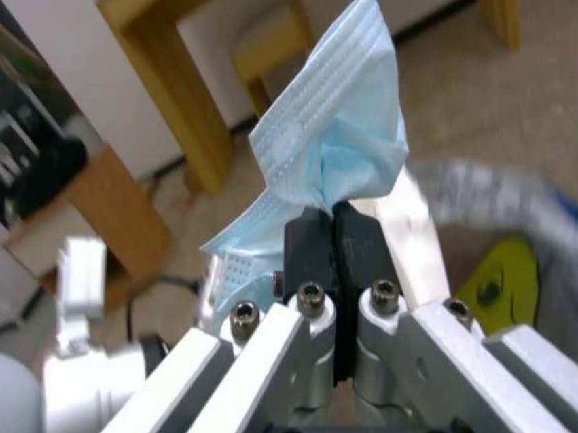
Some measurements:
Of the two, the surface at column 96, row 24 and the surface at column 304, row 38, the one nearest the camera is the surface at column 304, row 38.
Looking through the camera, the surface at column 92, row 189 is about 1.36 meters away.
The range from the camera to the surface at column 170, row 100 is 1.51 meters.
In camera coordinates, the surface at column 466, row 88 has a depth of 1.15 meters.
